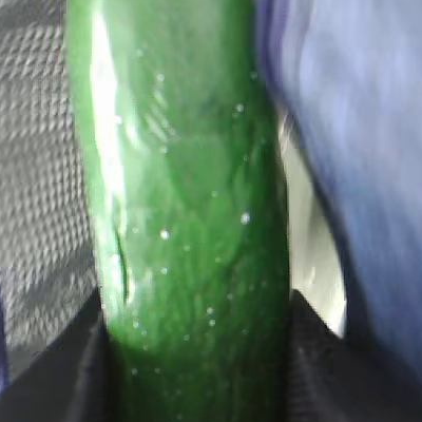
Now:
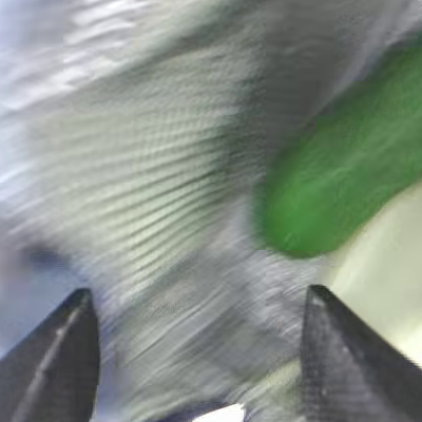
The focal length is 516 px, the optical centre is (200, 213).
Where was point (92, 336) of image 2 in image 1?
on the gripper
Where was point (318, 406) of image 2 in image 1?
on the gripper
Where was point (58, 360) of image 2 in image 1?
on the gripper
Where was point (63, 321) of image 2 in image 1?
on the gripper
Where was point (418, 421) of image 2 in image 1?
on the gripper
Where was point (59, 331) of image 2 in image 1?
on the gripper
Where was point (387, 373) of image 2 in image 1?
on the gripper
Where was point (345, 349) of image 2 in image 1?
on the gripper
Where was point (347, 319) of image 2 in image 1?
on the gripper
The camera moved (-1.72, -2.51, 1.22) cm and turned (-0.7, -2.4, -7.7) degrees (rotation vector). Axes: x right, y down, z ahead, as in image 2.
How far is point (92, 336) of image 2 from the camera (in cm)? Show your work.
Same point in image 1: it moves with the camera, so can't triangulate
Estimated depth ≈ 11.1 cm
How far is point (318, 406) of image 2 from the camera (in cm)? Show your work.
Same point in image 1: it moves with the camera, so can't triangulate
Estimated depth ≈ 10.3 cm
